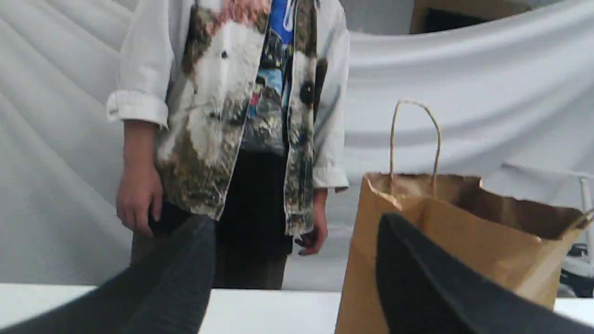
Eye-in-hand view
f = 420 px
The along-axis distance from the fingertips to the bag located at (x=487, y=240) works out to 7 inches.
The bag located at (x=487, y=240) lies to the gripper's right.
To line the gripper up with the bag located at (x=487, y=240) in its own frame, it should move 6 inches to the right and 5 inches down.
